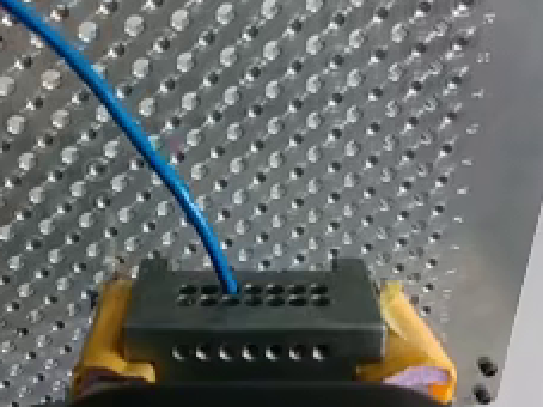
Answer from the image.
Could you estimate how much farther point column 381, row 75 is from the camera than point column 106, row 307? Answer: The gap is 228 mm.
Of the two, point column 216, row 104 and point column 304, row 365, which one is farther back? Answer: My answer is point column 216, row 104.
What's the camera depth reading for point column 233, row 39? Answer: 323 mm or so.
Checking: how far is point column 53, row 137 from my camera right now? Answer: Estimated at 335 mm.
depth from camera for point column 276, row 25 Answer: Roughly 324 mm.
